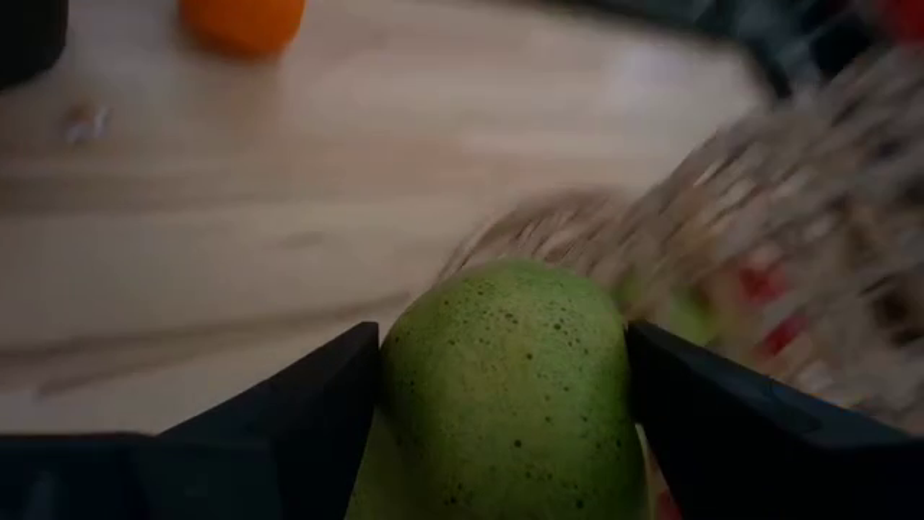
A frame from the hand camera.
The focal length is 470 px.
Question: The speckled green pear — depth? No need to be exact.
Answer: 8cm

